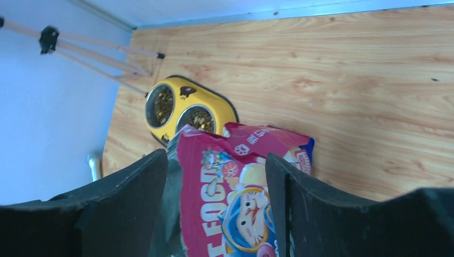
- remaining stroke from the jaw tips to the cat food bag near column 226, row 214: 0.01 meters
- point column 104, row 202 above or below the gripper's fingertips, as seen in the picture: below
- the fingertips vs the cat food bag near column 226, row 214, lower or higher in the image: higher
